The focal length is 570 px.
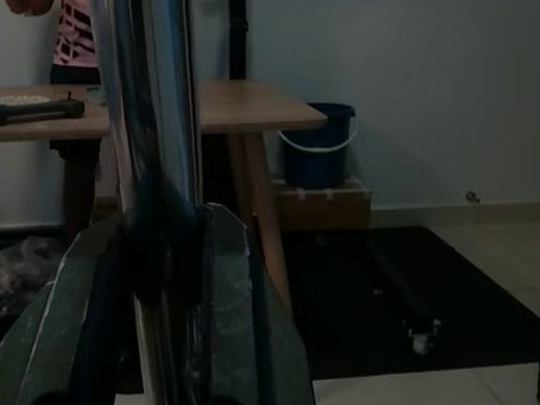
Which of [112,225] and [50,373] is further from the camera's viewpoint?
[112,225]

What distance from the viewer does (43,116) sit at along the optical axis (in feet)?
3.838

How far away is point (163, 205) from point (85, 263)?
0.016m

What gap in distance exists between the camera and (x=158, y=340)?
0.103 m

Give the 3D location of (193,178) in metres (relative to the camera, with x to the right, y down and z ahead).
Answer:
(-0.013, -0.004, 0.094)

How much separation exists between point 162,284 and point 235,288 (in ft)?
0.074

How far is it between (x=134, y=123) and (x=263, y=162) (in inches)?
47.54

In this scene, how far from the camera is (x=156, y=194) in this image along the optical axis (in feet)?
0.299

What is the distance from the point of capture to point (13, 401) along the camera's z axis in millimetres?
65

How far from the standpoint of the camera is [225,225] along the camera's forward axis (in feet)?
0.310

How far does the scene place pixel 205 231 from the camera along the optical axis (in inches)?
3.69

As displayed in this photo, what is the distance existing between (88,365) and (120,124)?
0.121 feet

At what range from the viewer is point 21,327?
0.074 metres

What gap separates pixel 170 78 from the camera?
85 mm

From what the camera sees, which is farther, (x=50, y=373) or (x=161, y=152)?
(x=161, y=152)

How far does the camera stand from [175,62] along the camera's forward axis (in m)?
0.085

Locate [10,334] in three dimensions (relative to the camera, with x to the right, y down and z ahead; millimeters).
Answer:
(-35, 18, 73)

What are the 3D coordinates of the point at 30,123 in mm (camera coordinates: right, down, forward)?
(-512, -166, 1148)

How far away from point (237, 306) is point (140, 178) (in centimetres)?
2.8
